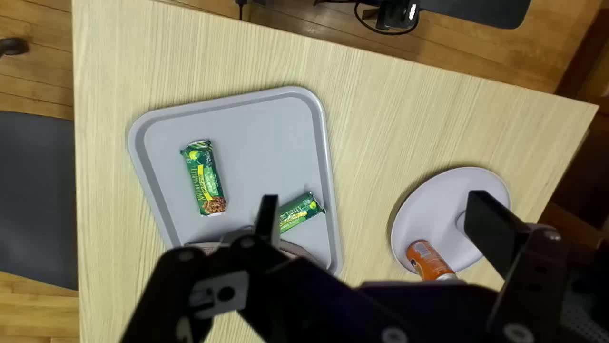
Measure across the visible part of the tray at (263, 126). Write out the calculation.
True size ≈ 30.4 cm
Edges: (148, 201), (332, 177)
Size in the image = √((332 − 148)² + (201 − 177)²) = 186 px
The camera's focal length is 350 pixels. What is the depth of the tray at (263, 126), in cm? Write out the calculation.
Depth = focal length × true size / size in the image = 350 × 30.4 / 186 = 57.2 cm
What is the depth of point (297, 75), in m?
0.540
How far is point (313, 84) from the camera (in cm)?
55.1
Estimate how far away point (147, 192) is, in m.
0.551
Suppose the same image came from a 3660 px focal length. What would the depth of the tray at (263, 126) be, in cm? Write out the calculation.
Depth = focal length × true size / size in the image = 3660 × 30.4 / 186 = 598.2 cm
